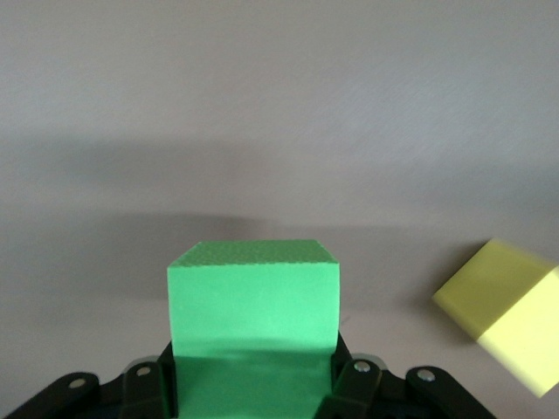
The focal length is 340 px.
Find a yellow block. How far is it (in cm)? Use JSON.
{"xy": [501, 297], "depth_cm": 21.6}
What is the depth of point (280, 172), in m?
0.24
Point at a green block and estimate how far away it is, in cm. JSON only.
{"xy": [255, 305], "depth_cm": 11.9}
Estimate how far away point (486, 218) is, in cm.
25.0
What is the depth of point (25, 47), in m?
0.21
